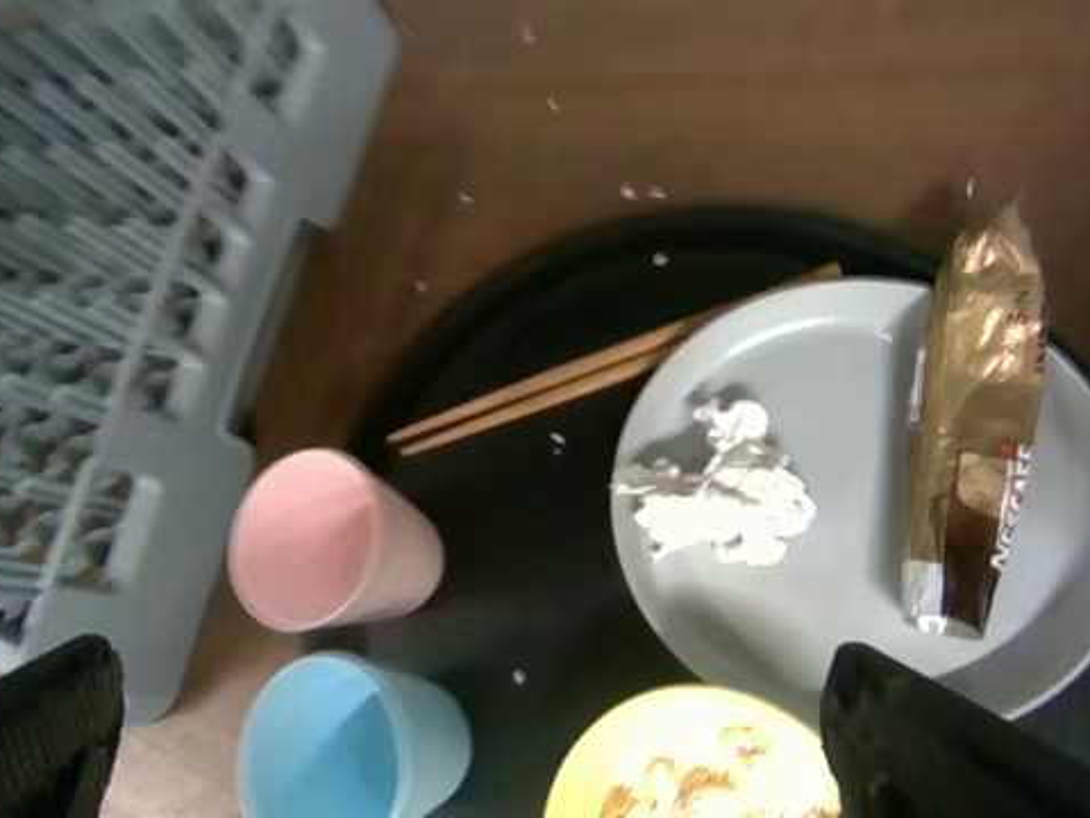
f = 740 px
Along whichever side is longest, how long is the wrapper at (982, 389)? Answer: Somewhere around 16.8 cm.
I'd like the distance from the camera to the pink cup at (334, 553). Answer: The pink cup at (334, 553) sits about 35.3 cm away.
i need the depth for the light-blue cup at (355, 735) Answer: Maybe 33.1 cm.
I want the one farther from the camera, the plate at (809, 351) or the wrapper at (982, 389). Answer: The plate is the more distant one.
